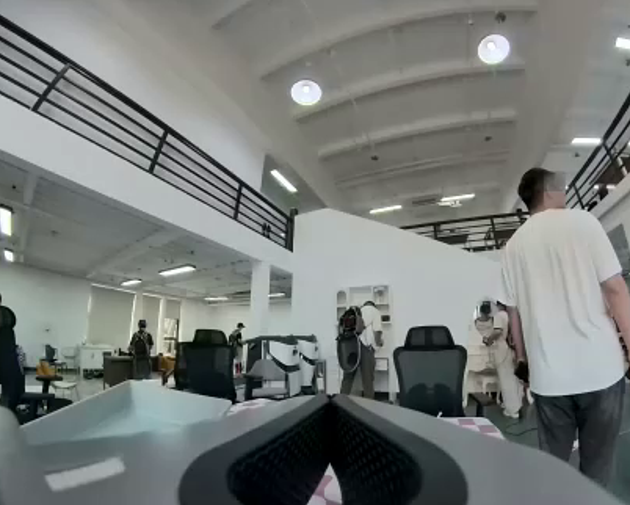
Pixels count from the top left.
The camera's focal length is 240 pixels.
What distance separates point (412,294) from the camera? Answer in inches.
145 in, roughly.
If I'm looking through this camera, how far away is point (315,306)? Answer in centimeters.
That's 440 cm.
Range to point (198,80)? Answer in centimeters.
Somewhere near 369 cm.
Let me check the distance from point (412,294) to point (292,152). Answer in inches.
Best guess: 183 in.
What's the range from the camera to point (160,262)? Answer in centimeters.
Maybe 508 cm.
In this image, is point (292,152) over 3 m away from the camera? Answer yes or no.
yes
